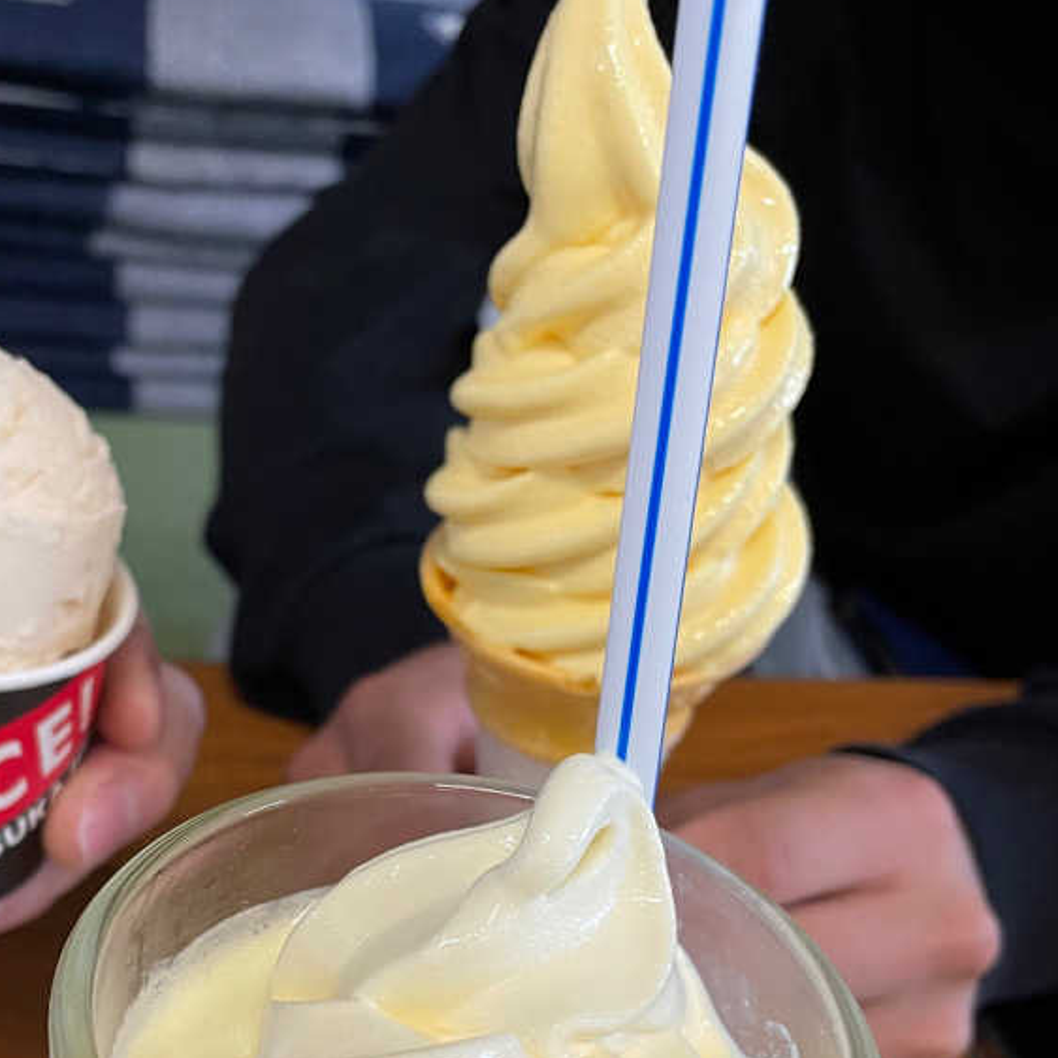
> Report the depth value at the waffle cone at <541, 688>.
about 38.6 cm
